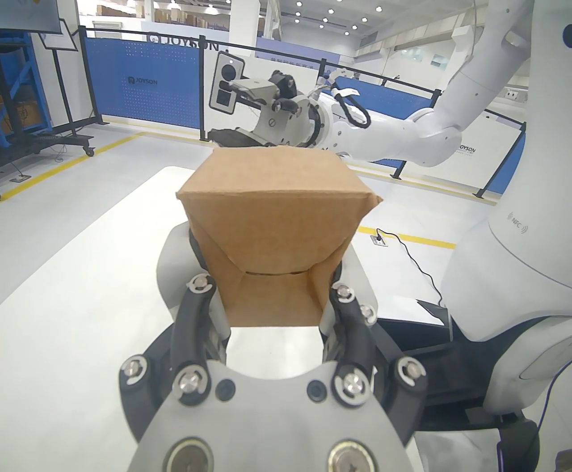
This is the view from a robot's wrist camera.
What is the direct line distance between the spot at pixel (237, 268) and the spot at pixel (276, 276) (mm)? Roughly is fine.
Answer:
20 millimeters
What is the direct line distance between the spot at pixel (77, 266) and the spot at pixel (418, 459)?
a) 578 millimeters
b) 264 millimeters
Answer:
a)
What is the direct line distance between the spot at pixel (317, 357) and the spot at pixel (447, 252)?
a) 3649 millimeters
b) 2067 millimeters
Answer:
b)
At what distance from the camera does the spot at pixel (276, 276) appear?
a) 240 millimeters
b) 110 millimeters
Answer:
b)
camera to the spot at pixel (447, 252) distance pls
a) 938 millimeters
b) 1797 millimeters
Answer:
b)
